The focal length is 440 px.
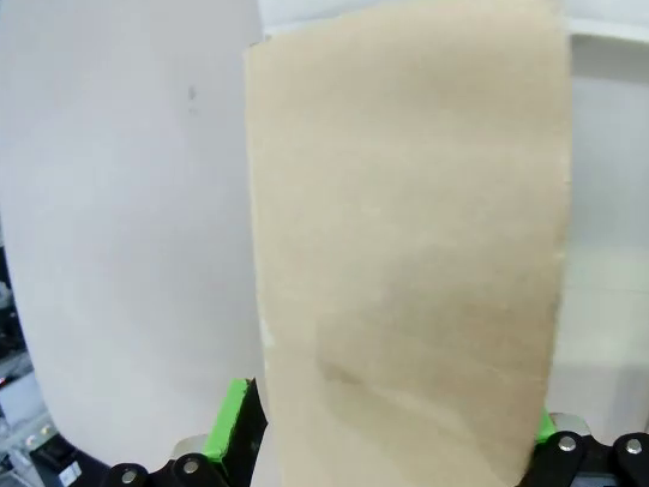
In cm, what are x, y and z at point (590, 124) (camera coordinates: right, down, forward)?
(14.7, -6.7, 20.4)

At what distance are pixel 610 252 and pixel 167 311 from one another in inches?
13.04

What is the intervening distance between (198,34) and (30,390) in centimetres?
200.4

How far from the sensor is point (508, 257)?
9.8cm

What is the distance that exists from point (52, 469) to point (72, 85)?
5.368ft

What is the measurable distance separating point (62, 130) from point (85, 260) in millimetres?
126

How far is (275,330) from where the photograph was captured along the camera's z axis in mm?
177

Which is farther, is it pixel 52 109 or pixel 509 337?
pixel 52 109

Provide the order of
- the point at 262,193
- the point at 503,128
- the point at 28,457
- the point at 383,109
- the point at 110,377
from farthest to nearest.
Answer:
1. the point at 28,457
2. the point at 110,377
3. the point at 262,193
4. the point at 383,109
5. the point at 503,128

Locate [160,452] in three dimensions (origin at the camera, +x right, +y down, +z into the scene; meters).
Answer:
(-0.180, 0.225, 0.411)

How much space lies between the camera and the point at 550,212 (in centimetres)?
8.9

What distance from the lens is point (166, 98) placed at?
29.9cm

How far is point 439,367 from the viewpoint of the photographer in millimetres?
120

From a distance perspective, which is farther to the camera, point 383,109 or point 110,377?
point 110,377

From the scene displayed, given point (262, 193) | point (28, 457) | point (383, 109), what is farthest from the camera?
point (28, 457)

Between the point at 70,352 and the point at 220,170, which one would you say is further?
the point at 70,352

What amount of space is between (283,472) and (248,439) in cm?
10.5

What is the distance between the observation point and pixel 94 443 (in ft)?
1.522

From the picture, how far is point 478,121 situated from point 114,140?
1.041 ft

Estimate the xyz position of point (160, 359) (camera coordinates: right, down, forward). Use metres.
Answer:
(-0.150, 0.104, 0.368)

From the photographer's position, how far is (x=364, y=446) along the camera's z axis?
153 millimetres

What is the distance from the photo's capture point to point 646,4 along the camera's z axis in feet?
0.342

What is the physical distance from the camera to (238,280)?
314 millimetres
